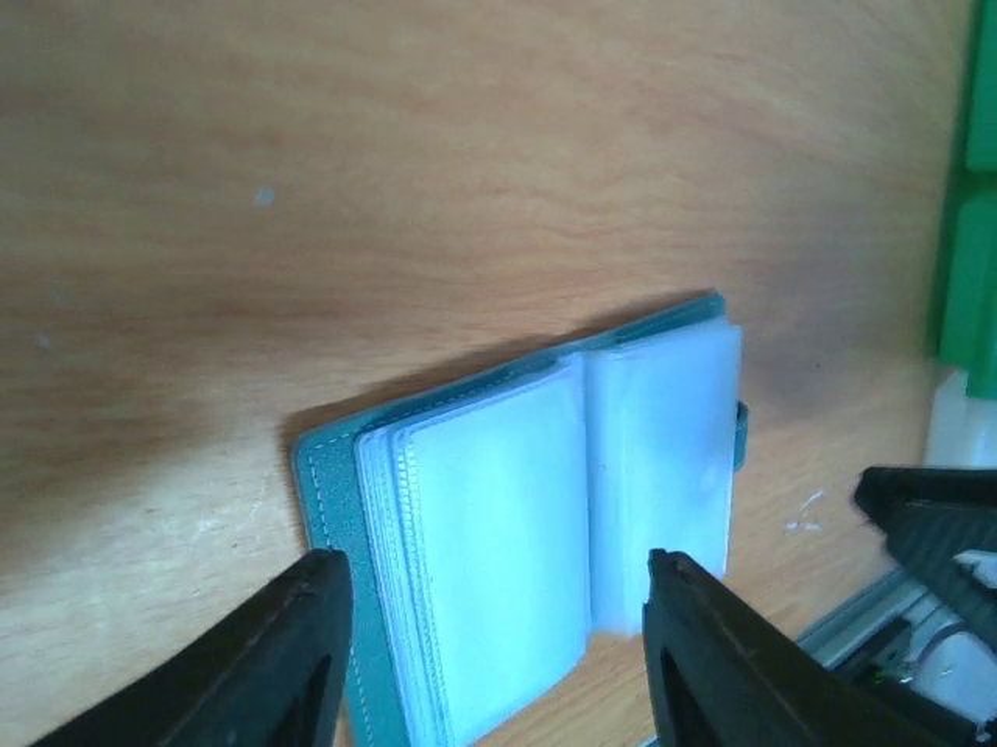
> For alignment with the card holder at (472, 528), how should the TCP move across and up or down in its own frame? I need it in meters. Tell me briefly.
You'd move 0.006 meters left and 0.027 meters down.
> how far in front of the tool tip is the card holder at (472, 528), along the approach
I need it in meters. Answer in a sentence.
Only counting the approach direction, the card holder at (472, 528) is forward of the fingertip plane by 0.045 meters.
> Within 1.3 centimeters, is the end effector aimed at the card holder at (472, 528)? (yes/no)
No.
